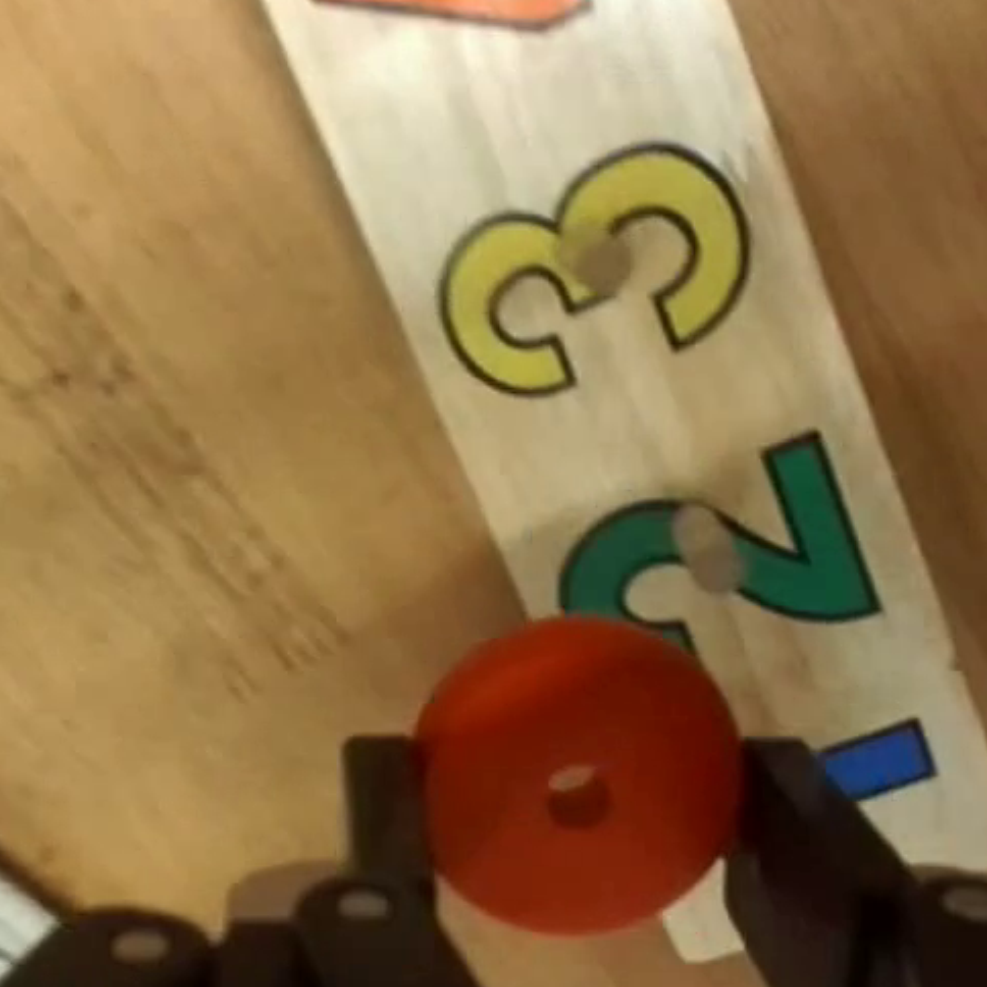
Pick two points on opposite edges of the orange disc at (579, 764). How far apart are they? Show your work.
Real span: about 3.5 cm
Endpoints: (579, 618), (579, 937)
Span in the image = 937 - 618 = 319 px
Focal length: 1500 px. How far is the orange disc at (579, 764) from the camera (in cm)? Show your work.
Distance = focal length * real span / span in the image = 1500 * 3.5 / 319 = 16.5 cm
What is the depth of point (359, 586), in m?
0.230
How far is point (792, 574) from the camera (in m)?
0.220
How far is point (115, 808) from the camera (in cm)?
24.8
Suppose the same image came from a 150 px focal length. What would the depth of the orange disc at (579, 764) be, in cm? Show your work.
Distance = focal length * real span / span in the image = 150 * 3.5 / 319 = 1.6 cm
